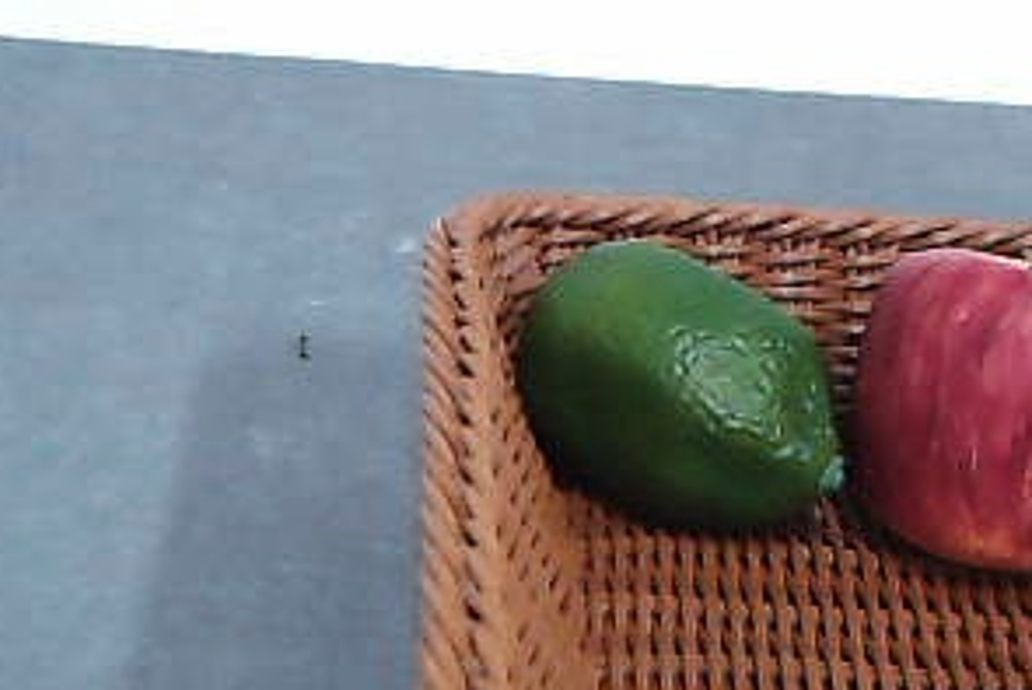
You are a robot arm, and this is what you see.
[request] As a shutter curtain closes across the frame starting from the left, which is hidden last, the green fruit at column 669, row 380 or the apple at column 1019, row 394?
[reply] the apple
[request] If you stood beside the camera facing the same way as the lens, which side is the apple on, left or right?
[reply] right
